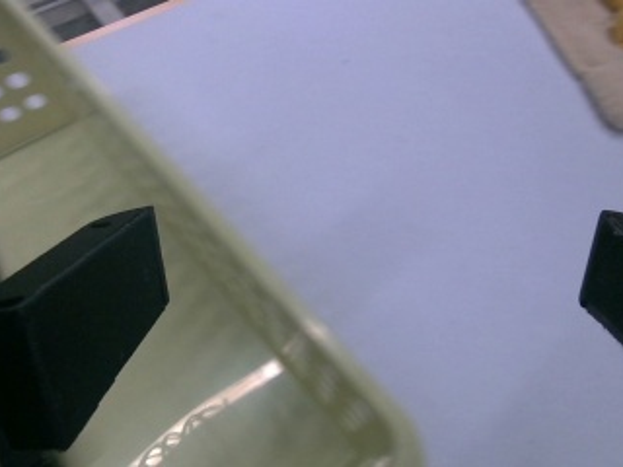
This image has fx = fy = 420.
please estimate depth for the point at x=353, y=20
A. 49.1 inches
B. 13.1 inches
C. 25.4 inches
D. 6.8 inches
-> B
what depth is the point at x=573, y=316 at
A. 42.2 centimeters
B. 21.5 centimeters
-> B
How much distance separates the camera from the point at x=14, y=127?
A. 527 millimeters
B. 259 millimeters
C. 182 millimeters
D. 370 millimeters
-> B
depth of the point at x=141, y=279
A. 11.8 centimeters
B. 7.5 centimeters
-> B
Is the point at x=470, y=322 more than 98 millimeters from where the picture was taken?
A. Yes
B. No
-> A
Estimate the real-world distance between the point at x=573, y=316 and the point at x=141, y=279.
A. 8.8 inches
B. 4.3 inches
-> A
